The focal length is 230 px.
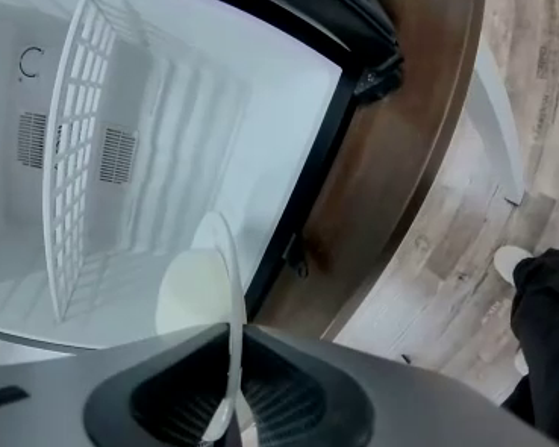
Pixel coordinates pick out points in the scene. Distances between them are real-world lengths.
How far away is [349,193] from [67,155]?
0.285 m

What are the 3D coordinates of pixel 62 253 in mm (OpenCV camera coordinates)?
(-252, 39, 198)

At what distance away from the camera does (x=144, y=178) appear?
0.340m

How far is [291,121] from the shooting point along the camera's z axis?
0.222 m

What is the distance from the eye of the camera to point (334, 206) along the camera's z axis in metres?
0.235

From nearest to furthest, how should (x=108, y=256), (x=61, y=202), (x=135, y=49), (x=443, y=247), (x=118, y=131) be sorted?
1. (x=61, y=202)
2. (x=135, y=49)
3. (x=118, y=131)
4. (x=108, y=256)
5. (x=443, y=247)

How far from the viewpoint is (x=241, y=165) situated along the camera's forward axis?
0.310 meters

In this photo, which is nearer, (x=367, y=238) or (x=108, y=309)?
(x=367, y=238)

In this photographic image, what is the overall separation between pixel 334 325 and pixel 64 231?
1.029 ft

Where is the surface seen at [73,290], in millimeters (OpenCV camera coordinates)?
(-296, 103, 248)

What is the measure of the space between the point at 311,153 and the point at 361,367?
179 millimetres

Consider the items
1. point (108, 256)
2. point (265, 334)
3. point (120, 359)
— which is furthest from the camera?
point (108, 256)

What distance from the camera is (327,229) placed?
237 mm

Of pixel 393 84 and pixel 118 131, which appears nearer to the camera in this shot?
pixel 393 84

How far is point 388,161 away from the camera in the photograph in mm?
191

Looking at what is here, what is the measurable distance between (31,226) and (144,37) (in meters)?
0.383

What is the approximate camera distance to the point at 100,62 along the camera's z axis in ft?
0.567

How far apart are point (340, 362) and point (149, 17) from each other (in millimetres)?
272

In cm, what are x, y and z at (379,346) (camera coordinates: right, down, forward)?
(43.4, 51.5, 89.4)

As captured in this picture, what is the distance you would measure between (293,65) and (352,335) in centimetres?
111.1

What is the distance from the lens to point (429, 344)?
2.423ft

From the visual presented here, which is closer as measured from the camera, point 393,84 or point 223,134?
point 393,84

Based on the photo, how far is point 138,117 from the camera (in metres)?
0.291
